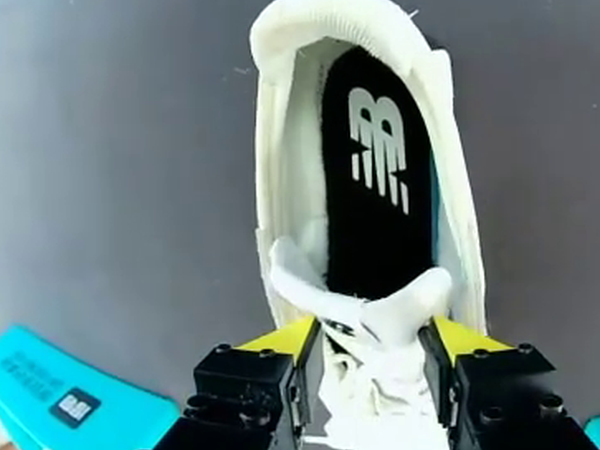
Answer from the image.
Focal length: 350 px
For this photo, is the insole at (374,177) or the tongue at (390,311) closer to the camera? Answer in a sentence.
The tongue is in front.

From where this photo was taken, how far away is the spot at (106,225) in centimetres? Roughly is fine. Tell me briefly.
Estimated at 28 cm.

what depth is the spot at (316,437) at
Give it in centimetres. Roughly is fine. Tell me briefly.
Roughly 28 cm from the viewpoint.

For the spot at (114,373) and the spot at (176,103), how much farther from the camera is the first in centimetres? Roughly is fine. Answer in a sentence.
Depth difference is 12 cm.

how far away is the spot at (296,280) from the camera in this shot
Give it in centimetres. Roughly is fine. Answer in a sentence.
Its depth is about 13 cm.

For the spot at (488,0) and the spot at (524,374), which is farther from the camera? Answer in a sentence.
The spot at (488,0) lies farther out.

